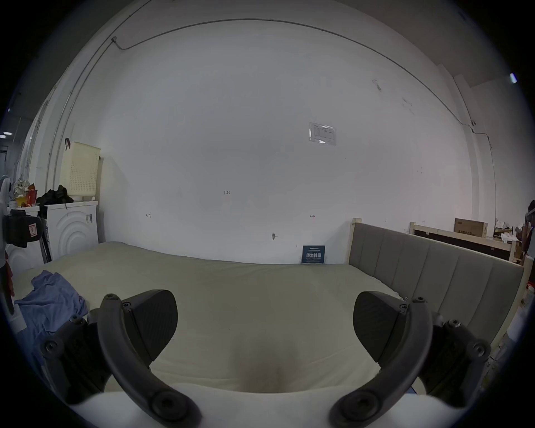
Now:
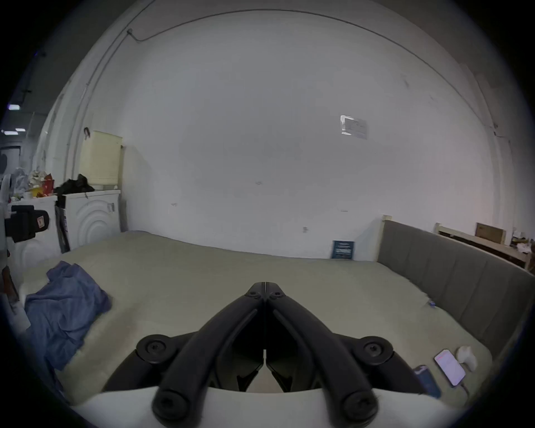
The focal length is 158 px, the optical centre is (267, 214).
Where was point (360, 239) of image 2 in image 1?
[330, 243]
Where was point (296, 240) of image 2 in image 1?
[266, 246]
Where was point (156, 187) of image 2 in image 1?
[132, 198]
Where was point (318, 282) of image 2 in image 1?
[285, 286]
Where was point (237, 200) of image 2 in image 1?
[207, 210]
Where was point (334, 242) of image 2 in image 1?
[305, 247]
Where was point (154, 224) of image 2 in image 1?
[130, 234]
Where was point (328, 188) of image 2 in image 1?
[295, 195]
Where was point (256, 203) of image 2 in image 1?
[225, 212]
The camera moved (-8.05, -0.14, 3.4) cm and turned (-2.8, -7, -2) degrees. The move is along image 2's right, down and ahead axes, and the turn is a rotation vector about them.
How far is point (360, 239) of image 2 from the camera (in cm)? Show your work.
Match in image 1: (330, 243)
Lens distortion: too large to triangulate
Depth by eye ≈ 103.1 cm
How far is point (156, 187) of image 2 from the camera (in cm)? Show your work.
Match in image 1: (132, 198)
Lens distortion: too large to triangulate
Depth by eye ≈ 105.8 cm
